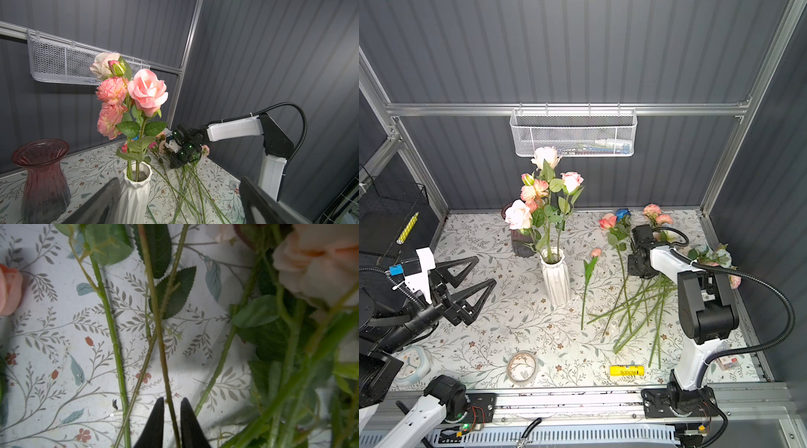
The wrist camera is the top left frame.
For the TCP to aim directly at the white ribbed vase at (136, 195), the required in-plane correction is 102 millimetres to the left and 213 millimetres down.
Only counting the approach direction, the white ribbed vase at (136, 195) is forward of the fingertip plane by 124 millimetres.
